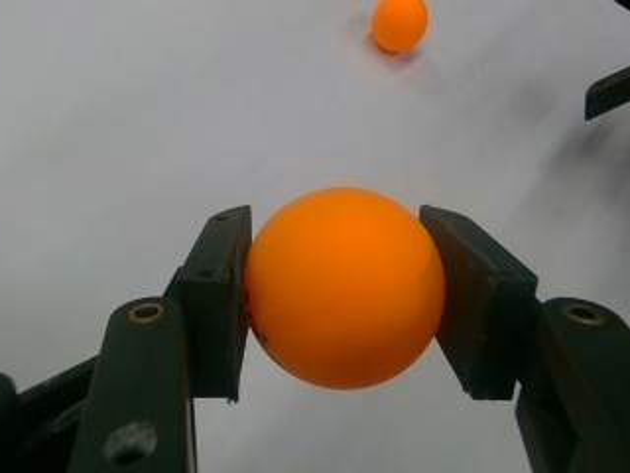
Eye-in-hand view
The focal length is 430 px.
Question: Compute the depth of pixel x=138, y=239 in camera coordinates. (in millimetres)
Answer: Estimated at 223mm.

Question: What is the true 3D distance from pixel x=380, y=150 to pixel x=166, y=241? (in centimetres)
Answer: Somewhere around 15.0cm.

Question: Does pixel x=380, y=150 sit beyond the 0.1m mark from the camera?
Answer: yes

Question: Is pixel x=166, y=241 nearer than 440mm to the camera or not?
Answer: yes

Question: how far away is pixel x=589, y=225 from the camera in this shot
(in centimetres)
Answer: Pixel x=589, y=225 sits about 30.3cm away.

